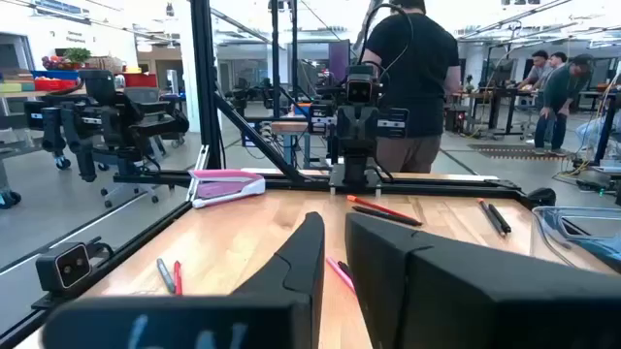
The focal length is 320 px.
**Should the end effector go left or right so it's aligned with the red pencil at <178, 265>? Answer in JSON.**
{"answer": "left"}

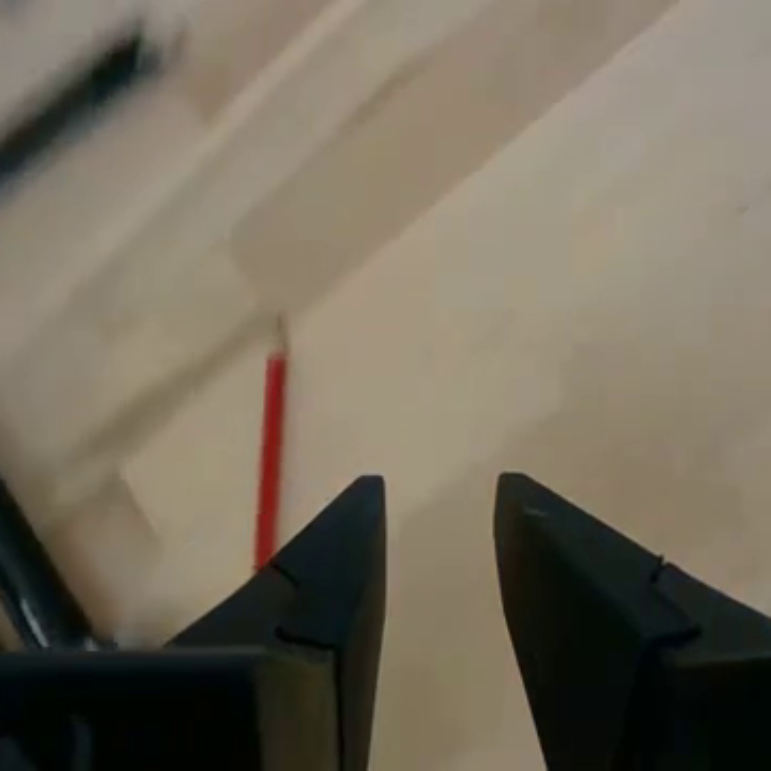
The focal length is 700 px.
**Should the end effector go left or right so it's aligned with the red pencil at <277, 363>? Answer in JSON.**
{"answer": "left"}

